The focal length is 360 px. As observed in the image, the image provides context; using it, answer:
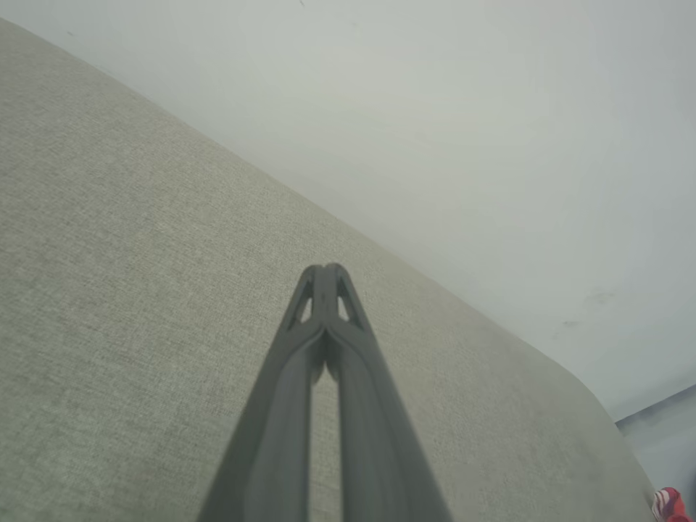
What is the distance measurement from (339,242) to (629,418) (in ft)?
3.976

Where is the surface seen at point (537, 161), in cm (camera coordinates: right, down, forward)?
(32.4, -17.1, 60.2)

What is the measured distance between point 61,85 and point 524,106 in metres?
0.594

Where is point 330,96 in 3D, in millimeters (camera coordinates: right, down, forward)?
(-27, -258, 542)

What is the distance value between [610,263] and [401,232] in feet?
1.442

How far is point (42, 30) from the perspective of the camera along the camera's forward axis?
484mm

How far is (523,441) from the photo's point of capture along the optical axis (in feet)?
1.132

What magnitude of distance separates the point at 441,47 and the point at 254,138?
320mm

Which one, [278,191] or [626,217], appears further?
[626,217]

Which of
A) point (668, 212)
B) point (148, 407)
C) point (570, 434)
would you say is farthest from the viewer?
point (668, 212)

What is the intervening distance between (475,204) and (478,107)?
170mm

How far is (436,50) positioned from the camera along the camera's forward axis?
1.654ft

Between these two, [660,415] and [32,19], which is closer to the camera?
[32,19]

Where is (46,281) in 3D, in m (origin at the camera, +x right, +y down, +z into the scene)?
(-0.154, 0.011, 0.174)

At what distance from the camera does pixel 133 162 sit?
0.271 metres

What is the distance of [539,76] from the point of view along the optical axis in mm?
524

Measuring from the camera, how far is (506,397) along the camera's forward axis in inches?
15.01

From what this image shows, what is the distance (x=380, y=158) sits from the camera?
59.9 centimetres

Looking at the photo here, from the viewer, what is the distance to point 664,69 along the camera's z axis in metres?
0.516

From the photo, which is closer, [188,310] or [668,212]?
[188,310]

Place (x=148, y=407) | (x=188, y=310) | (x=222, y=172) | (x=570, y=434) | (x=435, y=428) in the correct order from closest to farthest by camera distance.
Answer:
1. (x=148, y=407)
2. (x=188, y=310)
3. (x=435, y=428)
4. (x=222, y=172)
5. (x=570, y=434)

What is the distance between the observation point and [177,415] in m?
0.174

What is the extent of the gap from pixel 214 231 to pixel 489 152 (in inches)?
19.44
